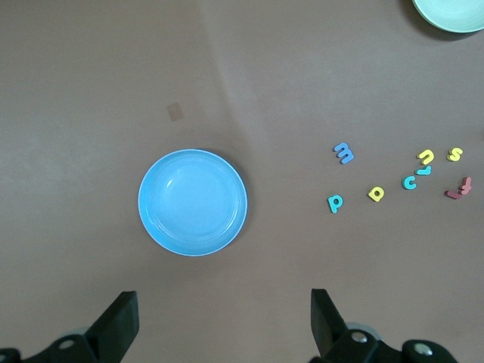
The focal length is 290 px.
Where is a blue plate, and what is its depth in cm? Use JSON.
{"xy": [192, 198], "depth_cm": 54.8}
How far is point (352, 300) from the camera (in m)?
0.58
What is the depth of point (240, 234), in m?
0.56
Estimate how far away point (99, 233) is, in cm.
56.1
